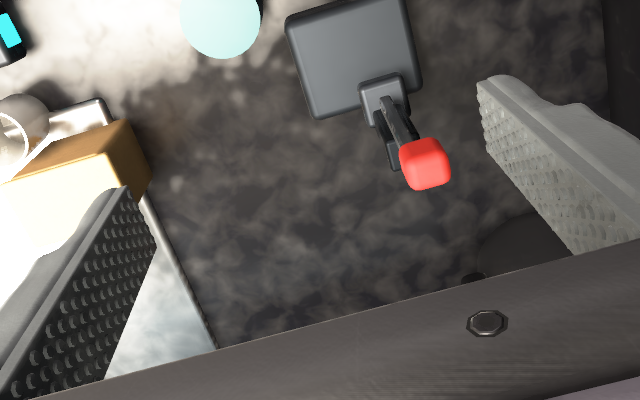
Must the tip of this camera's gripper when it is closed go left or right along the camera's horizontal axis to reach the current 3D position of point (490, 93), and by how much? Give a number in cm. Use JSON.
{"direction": "right", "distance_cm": 5.1}

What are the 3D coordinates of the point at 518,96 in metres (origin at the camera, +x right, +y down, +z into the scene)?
(0.052, -0.027, 0.155)

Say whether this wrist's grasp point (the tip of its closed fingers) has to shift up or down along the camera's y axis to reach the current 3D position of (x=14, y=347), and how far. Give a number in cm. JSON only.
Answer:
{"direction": "down", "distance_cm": 3.9}

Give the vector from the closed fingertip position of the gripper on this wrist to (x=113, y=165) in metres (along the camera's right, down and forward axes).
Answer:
(-0.254, -0.033, 0.550)

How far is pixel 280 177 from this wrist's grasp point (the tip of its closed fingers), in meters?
0.73

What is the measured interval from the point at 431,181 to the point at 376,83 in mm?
259

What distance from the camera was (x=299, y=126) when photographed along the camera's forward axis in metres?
0.88

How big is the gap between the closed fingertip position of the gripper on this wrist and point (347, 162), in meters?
0.72

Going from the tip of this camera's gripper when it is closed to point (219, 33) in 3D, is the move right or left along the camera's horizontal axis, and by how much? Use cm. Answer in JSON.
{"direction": "left", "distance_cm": 12.2}

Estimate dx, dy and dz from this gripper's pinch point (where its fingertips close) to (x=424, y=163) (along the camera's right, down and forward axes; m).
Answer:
(0.095, -0.022, 0.326)

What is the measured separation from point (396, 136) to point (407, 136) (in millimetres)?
17

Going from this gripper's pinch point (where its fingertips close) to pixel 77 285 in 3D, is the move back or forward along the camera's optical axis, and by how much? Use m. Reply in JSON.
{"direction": "back", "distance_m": 0.048}

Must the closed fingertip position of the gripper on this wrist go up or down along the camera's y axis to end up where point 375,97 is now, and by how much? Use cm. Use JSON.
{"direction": "up", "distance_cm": 12.0}

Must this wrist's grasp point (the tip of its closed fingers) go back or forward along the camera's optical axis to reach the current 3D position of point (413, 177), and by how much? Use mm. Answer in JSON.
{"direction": "forward", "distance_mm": 332}

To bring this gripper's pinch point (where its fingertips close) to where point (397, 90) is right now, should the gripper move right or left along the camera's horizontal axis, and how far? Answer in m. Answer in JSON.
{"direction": "right", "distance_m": 0.101}

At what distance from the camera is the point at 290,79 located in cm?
84.7

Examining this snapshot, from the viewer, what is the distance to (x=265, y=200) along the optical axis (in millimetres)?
929

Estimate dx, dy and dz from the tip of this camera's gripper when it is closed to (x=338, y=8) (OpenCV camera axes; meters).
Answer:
(0.027, -0.232, 0.559)

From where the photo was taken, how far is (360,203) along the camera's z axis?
93.8cm
